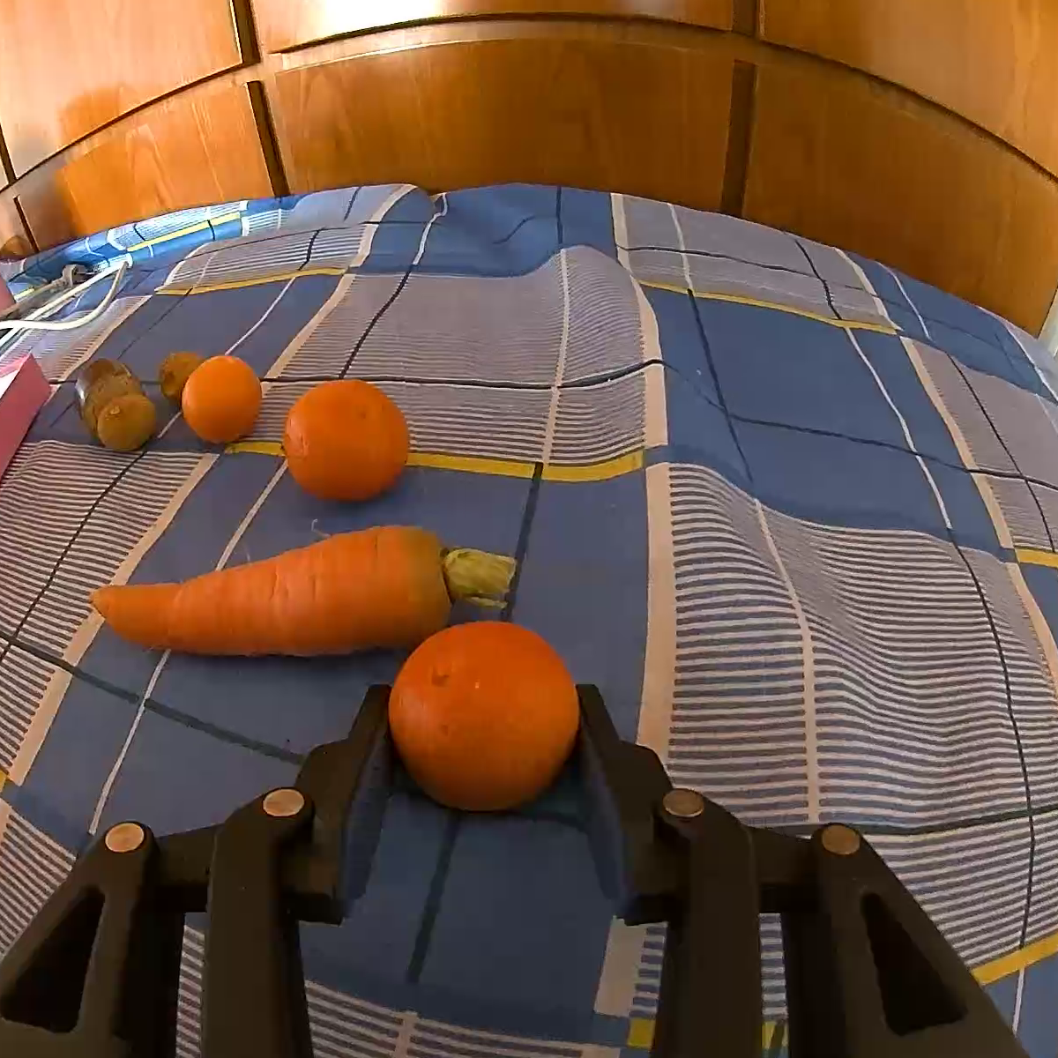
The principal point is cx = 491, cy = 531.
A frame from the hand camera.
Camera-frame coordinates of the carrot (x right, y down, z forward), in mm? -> -49, 10, 126
